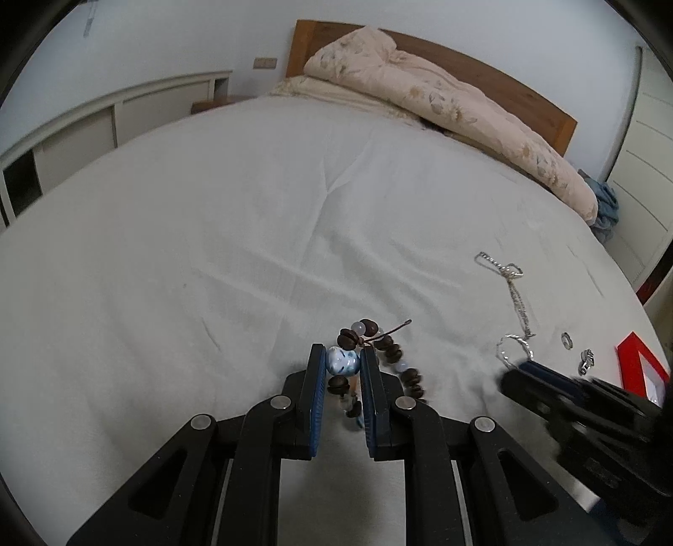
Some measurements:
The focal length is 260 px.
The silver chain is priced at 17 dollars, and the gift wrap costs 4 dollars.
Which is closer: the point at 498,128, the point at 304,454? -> point at 304,454
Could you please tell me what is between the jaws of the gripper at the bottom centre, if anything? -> A beaded bracelet
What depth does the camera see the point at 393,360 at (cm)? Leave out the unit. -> 14.5
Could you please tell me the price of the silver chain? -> The silver chain is priced at 17 dollars.
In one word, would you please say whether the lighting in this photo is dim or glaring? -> Dim
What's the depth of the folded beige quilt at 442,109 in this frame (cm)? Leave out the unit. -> 86.7
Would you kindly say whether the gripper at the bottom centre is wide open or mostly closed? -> The gripper is mostly closed.
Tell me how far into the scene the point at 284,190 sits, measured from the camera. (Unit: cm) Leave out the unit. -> 28.1
